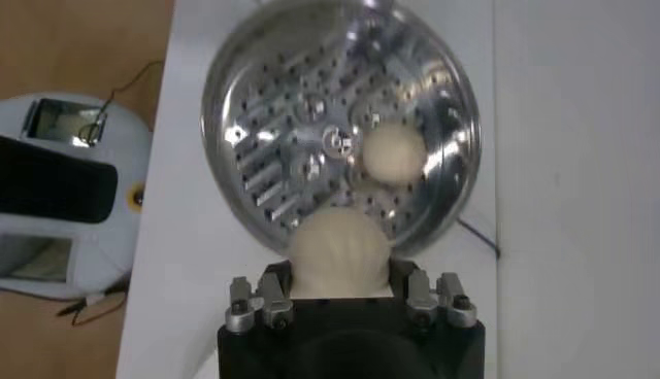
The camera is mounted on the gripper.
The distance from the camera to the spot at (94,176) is 91 centimeters.
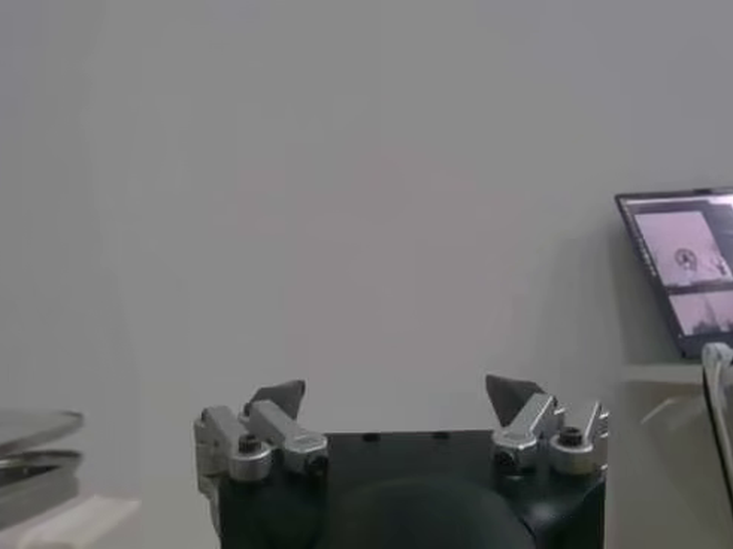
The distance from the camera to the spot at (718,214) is 71 centimeters.
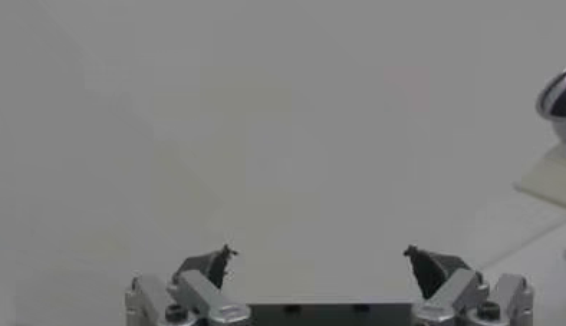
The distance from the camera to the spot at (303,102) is 58 centimeters.
